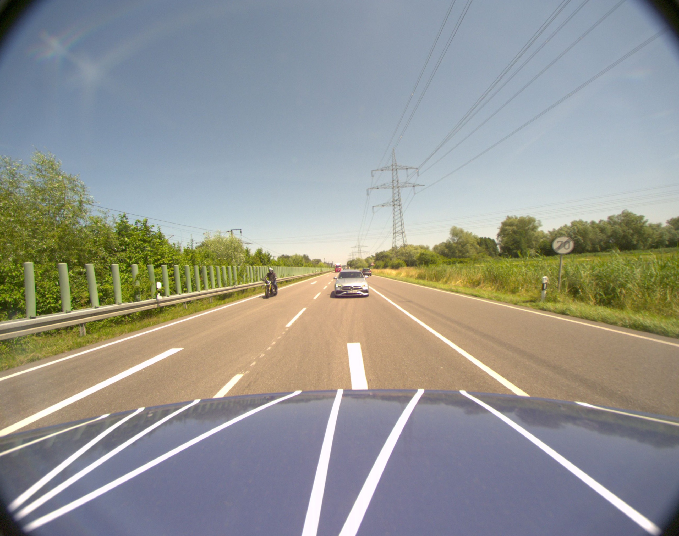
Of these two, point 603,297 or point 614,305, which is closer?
point 614,305

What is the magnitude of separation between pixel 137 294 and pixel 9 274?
2941 millimetres

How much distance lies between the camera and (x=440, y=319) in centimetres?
742

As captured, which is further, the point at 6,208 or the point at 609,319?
the point at 6,208

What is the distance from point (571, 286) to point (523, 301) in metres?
2.38

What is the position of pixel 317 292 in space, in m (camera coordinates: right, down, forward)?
(-1.69, 1.53, 16.97)

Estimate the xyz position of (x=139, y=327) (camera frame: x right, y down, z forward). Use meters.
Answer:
(-6.43, 1.82, 7.62)

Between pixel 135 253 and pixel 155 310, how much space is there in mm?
3858

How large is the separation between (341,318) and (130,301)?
21.9 feet

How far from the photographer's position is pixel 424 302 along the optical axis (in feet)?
35.1

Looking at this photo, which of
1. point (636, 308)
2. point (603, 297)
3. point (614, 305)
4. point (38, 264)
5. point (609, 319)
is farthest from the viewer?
point (603, 297)

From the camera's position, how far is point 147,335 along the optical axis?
21.9 feet

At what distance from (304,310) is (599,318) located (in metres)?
8.88

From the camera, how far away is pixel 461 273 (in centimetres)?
1735

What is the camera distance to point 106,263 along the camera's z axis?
9.03 metres

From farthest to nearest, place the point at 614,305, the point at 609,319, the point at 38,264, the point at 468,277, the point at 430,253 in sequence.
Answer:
1. the point at 430,253
2. the point at 468,277
3. the point at 614,305
4. the point at 38,264
5. the point at 609,319

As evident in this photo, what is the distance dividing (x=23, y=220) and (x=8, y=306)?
9.23 ft

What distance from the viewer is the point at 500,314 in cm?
780

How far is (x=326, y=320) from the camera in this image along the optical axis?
767 centimetres

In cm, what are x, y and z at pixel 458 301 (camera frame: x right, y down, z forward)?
(532, 138, 1077)

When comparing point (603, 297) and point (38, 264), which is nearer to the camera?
point (38, 264)

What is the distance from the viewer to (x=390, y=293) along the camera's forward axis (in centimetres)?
1475

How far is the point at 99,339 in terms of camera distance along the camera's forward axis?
606 cm
